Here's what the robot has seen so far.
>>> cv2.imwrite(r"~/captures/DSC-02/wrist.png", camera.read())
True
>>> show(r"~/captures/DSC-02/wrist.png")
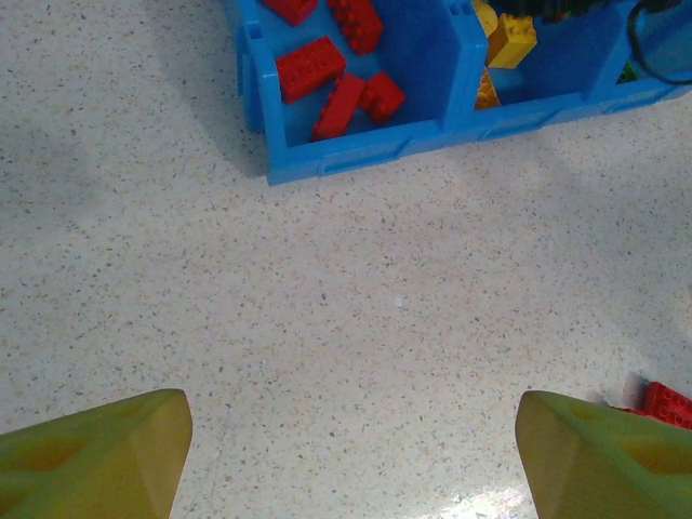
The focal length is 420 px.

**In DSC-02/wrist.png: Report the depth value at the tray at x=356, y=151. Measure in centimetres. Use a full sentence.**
The z-distance from the camera to the tray at x=356, y=151 is 32.2 cm.

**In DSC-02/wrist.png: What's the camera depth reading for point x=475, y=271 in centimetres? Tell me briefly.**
From the lens, point x=475, y=271 is about 37.7 cm away.

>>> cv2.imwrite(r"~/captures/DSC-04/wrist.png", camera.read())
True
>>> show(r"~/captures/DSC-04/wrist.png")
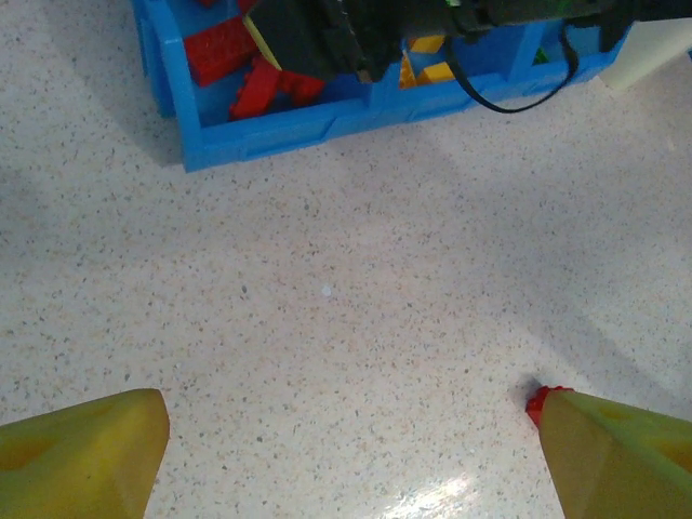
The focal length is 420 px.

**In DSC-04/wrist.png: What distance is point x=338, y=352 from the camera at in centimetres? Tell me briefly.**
Looking through the camera, point x=338, y=352 is about 32.3 cm away.

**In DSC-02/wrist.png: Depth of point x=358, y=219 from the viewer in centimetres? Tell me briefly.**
The range from the camera to point x=358, y=219 is 36.2 cm.

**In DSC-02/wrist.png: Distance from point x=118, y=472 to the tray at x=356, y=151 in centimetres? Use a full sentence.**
The actual distance between the tray at x=356, y=151 and point x=118, y=472 is close to 28.4 cm.

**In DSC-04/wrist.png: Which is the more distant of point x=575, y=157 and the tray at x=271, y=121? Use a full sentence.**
Of point x=575, y=157 and the tray at x=271, y=121, the camera is farther from point x=575, y=157.

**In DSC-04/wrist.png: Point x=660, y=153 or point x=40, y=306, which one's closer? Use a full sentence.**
From the camera's viewpoint, the closer of point x=40, y=306 and point x=660, y=153 is point x=40, y=306.

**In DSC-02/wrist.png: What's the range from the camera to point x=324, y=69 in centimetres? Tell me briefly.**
The scene depth at point x=324, y=69 is 36.3 cm.

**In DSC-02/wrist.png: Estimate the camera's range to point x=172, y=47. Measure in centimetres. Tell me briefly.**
Point x=172, y=47 has a depth from the camera of 35.9 cm.

